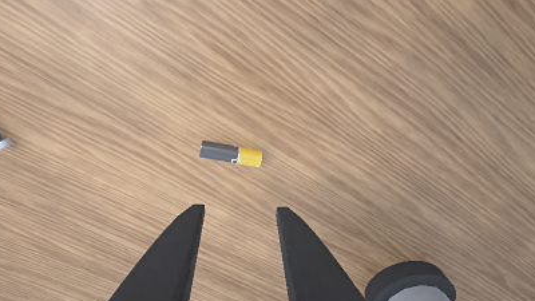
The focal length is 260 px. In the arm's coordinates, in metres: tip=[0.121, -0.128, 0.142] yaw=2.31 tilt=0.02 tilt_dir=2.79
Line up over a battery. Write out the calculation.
Battery: pixel (230, 154)
Going straight down, the gripper lands at: (239, 160)
Gap right in the picture ~ -0.007 m
Gap up in the picture ~ 0.005 m
Picture right, in the arm's axes = (cos(yaw), sin(yaw)) = (cos(2.31), sin(2.31)) = (-0.674, 0.739)
Picture up, in the arm's axes = (-sin(yaw), cos(yaw)) = (-0.739, -0.674)
Move = gap right * picture right + gap up * picture up = -0.007 * (-0.674, 0.739) + 0.005 * (-0.739, -0.674) = (0.001, -0.009) m
New position = tip + move = (0.121, -0.128) + (0.001, -0.009) = (0.122, -0.137) m
Length of the move = sqrt(0.001**2 + (-0.009)**2) = 0.009 m
Lined up already (within 0.02 m)? 0.009 < 0.02, so yes
